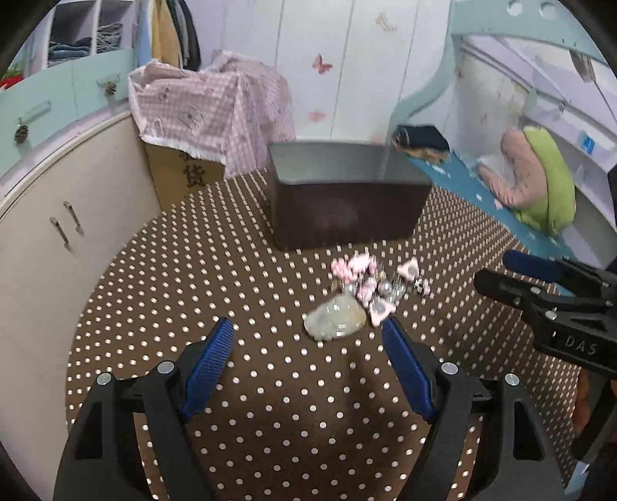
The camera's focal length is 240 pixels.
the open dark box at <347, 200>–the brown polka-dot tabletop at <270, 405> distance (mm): 156
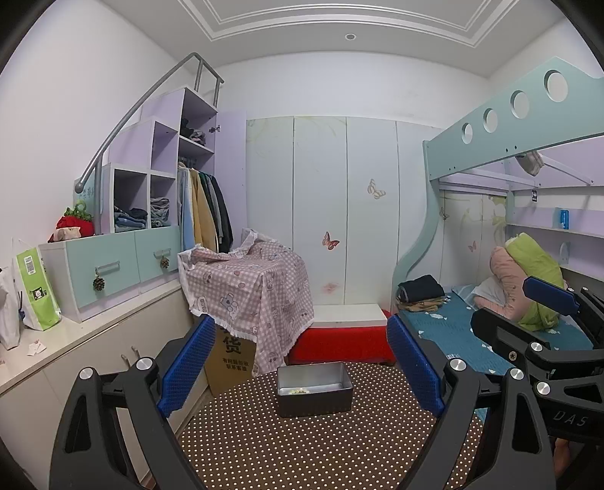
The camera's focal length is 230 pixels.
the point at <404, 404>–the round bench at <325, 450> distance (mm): 194
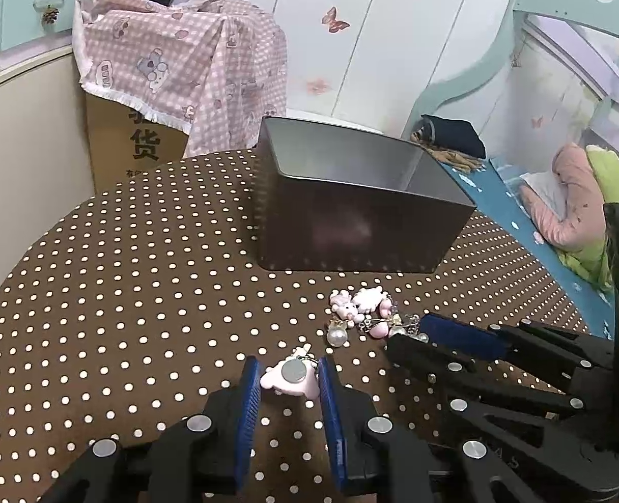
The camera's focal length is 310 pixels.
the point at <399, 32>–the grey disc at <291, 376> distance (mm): 1586
